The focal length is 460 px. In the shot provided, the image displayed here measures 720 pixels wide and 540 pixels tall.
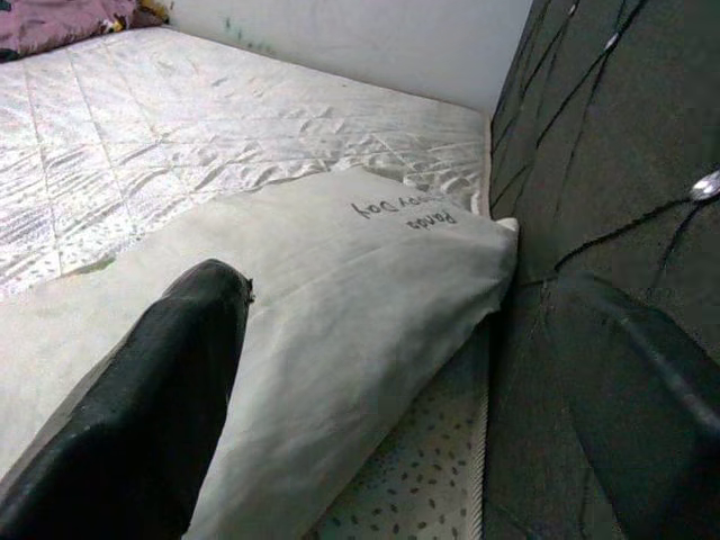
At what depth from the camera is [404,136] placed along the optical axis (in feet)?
3.577

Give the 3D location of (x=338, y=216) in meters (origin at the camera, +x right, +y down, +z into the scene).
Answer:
(-0.023, -0.052, 0.475)

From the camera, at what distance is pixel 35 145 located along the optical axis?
2.603 feet

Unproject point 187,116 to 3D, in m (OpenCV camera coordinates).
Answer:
(-0.371, -0.323, 0.979)

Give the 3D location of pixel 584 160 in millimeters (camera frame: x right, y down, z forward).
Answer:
(221, -105, 450)

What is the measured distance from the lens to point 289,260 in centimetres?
40.8

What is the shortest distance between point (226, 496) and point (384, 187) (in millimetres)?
398

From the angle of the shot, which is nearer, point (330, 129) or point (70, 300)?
point (70, 300)

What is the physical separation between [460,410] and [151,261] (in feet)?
1.166

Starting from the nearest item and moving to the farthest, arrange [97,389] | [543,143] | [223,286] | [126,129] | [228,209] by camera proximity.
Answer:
[97,389] < [223,286] < [228,209] < [543,143] < [126,129]

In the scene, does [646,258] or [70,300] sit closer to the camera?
[646,258]

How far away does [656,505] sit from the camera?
6.7cm

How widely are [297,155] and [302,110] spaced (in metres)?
0.237

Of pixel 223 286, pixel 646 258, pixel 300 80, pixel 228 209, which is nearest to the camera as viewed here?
pixel 223 286

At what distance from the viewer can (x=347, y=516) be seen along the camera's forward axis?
40.9 cm

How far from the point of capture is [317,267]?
1.335 feet

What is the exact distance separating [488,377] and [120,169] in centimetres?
67.9

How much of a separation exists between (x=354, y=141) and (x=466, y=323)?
0.654m

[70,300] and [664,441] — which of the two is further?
[70,300]

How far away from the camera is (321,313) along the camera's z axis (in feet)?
1.218

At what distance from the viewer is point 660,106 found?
1.087ft

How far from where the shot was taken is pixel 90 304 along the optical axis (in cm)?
35.9

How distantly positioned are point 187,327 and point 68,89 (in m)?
1.157
